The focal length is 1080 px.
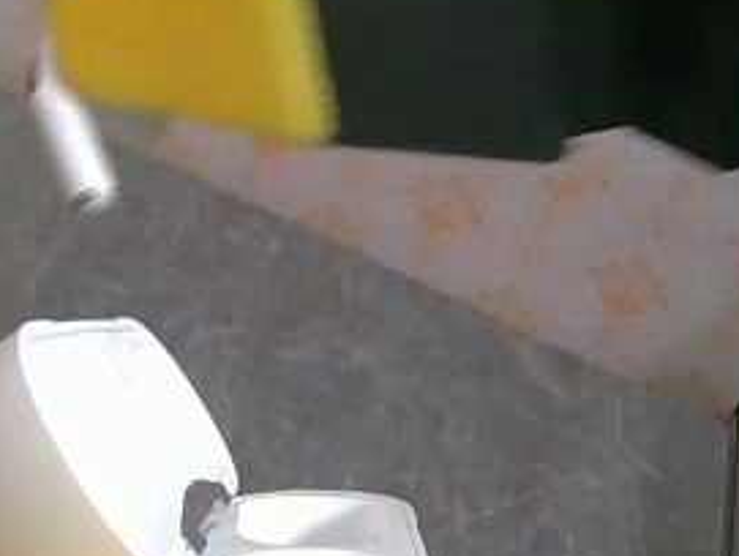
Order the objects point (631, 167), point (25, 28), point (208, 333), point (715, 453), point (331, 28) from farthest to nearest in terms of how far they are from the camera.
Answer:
point (25, 28), point (631, 167), point (715, 453), point (208, 333), point (331, 28)

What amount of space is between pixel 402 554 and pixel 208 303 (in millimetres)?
572

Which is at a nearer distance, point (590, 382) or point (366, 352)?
point (366, 352)

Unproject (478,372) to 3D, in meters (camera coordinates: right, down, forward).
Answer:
(0.067, 0.059, 0.672)

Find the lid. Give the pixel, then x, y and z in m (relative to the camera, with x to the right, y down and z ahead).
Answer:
[64,467], at (-0.019, 0.012, 0.066)

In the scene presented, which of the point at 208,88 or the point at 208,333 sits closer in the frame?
the point at 208,88

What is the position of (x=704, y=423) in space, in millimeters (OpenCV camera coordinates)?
(216, 95, 709)

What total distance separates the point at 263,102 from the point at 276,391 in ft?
1.531

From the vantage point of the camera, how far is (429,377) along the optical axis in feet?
2.127

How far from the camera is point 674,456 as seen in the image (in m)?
0.663

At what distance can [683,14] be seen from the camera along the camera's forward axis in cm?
14.5

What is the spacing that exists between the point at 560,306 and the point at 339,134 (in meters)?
0.661

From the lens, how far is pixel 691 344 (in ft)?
2.494

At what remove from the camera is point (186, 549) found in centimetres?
7.2

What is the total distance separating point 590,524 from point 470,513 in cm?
7.1

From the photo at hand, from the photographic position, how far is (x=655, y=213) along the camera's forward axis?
73.3 cm

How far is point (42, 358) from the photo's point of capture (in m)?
0.071

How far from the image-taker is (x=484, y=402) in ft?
2.123
